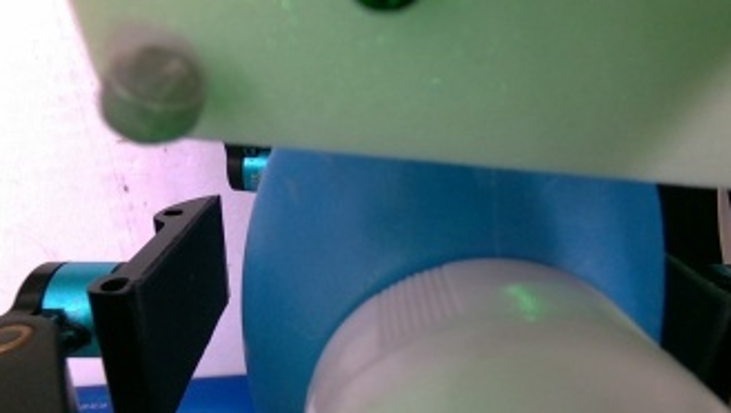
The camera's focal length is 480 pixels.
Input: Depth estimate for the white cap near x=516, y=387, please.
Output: 54 millimeters
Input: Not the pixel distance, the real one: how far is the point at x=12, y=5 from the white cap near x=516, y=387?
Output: 355 millimeters
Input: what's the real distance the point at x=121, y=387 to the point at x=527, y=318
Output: 73 millimeters
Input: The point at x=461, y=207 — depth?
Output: 77 millimeters
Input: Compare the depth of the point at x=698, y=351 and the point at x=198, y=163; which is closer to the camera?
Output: The point at x=698, y=351
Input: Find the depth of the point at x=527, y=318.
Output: 63 millimeters
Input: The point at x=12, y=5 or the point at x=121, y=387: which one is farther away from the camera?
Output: The point at x=12, y=5
